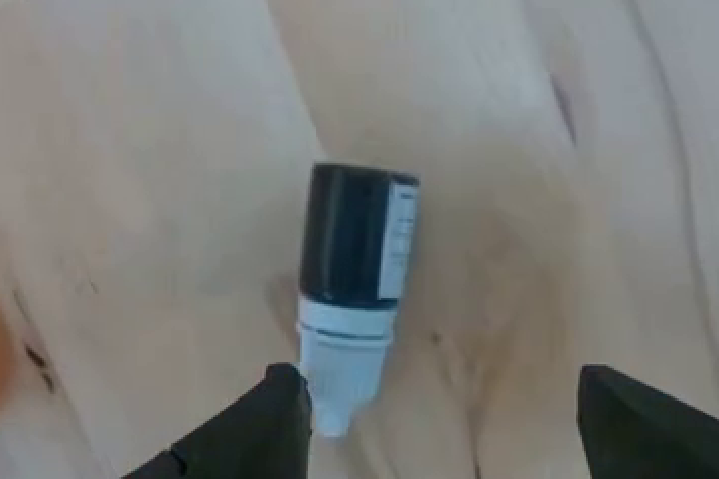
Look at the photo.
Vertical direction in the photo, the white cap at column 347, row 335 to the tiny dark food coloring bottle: up.
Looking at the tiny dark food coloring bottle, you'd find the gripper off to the right in this shot.
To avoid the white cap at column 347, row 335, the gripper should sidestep right.
